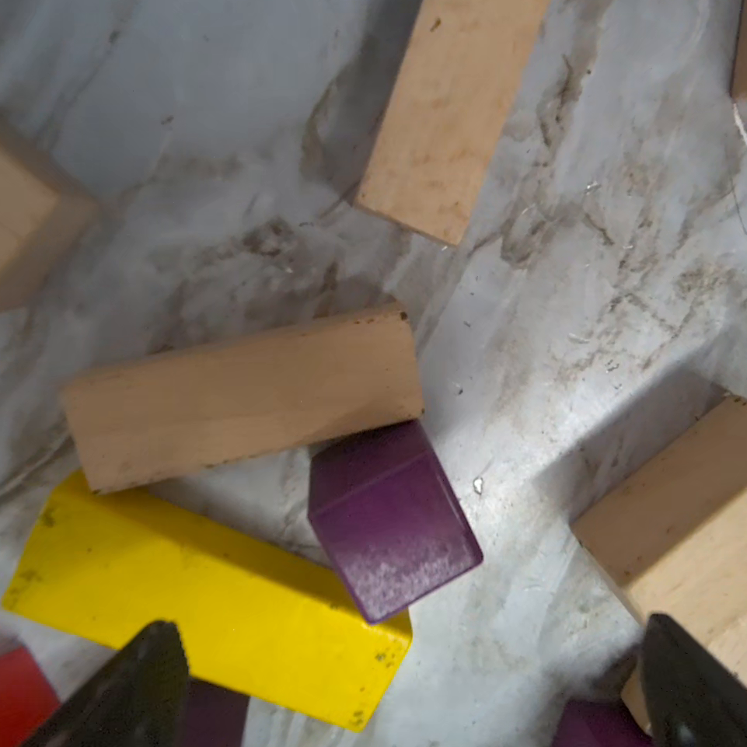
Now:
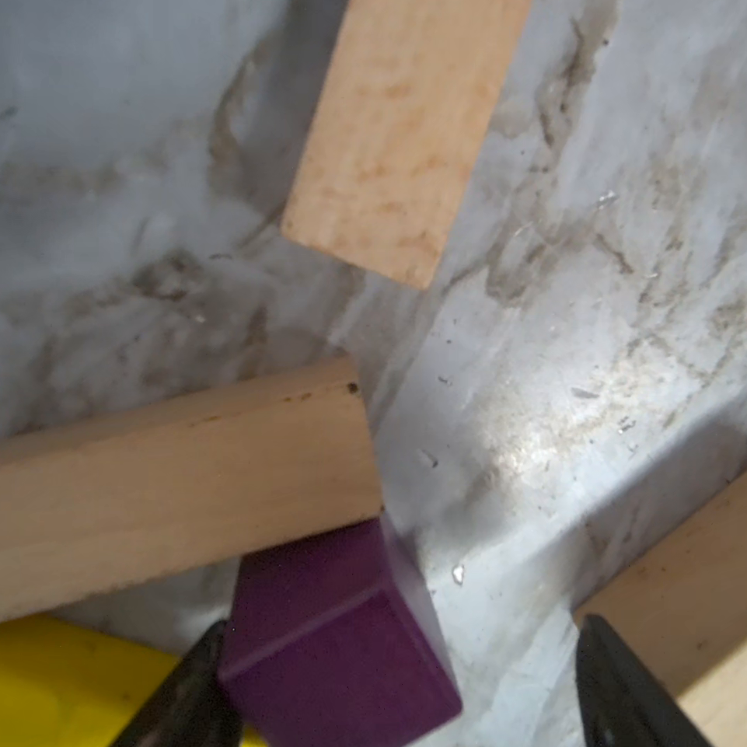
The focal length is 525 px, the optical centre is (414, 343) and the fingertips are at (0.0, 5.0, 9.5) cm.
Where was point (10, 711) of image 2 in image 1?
[146, 557]
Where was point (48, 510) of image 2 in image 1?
[187, 397]
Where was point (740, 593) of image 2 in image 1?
[700, 492]
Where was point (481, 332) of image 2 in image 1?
[497, 287]
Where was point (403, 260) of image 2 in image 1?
[442, 223]
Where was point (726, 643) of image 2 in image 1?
[687, 526]
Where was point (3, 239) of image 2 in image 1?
[156, 208]
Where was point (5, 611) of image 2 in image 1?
[149, 475]
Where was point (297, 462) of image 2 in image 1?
[362, 370]
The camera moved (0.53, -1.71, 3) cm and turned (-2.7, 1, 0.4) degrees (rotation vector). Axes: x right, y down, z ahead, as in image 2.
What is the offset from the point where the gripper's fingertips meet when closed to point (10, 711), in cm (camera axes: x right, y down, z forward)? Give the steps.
Same point in image 1: (146, 557)
Lens distortion: small
Corrected for the turn = (146, 557) rotated by (2.7, -1, -0.4) degrees = (141, 532)
Parallax in y = 532 - 711 = -179 px
Pixels from centre = 532 - 343 = 189 px
Depth = (focal length · move down - pixels from centre · move ahead) / parallax = (525 · (-1.71) - 189 · 3) / (-179) = (-897.75 - 567) / (-179) = -1464.75 / (-179) = 8.2 cm
Right of the camera ≈ -6.3 cm
Down from the camera ≈ 5.4 cm
Offset = (right, down, depth) - fingertips = (-6.3, 5.4, 8.2) - (0.0, 5.0, 9.5) = (-6.3, 0.4, -1.3) cm
If I closed now, would that point be between the fingertips? no
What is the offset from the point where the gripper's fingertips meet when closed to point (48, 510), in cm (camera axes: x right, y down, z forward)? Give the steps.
Same point in image 1: (187, 397)
Lens distortion: small
Corrected for the turn = (187, 397) rotated by (2.7, -1, -0.4) degrees = (177, 374)
Parallax in y = 374 - 510 = -136 px
Pixels from centre = 374 - 343 = 31 px
Depth = (focal length · move down - pixels from centre · move ahead) / parallax = (525 · (-1.71) - 31 · 3) / (-136) = (-897.75 - 93) / (-136) = -990.75 / (-136) = 7.3 cm
Right of the camera = (x - centre x) · depth / focal length = (48 - 414) · 7.3 / 525 = -5.1 cm
Down from the camera = (y - centre y) · depth / focal length = (510 - 343) · 7.3 / 525 = 2.3 cm
Offset = (right, down, depth) - fingertips = (-5.1, 2.3, 7.3) - (0.0, 5.0, 9.5) = (-5.1, -2.7, -2.2) cm
If I closed now, would that point be between the fingertips? no
